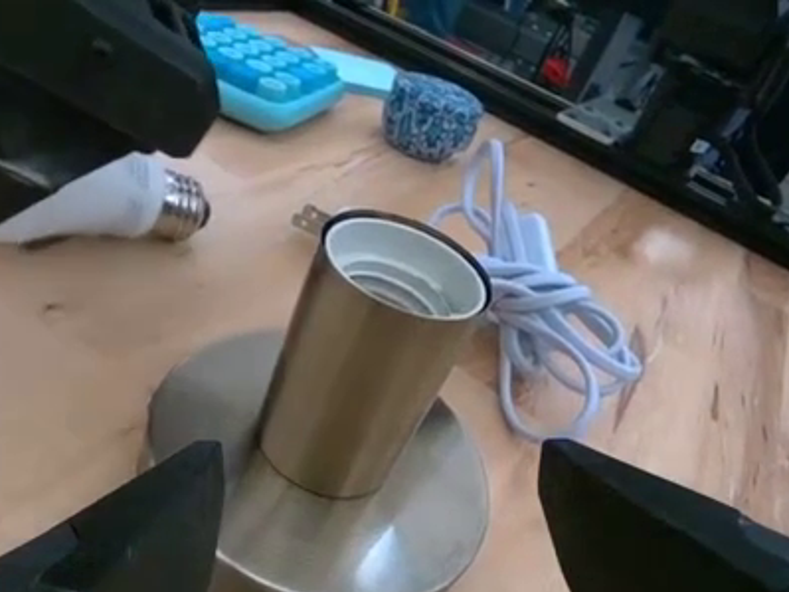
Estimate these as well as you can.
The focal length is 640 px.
Which sits closer to the frame's left border: the blue calculator or the bulb?

the bulb

Does the blue calculator fall short of being as close to the camera as the bulb?

yes

Suppose the picture is mirrored top-to-bottom. Is the bulb then to the right or left of the blue calculator?

left

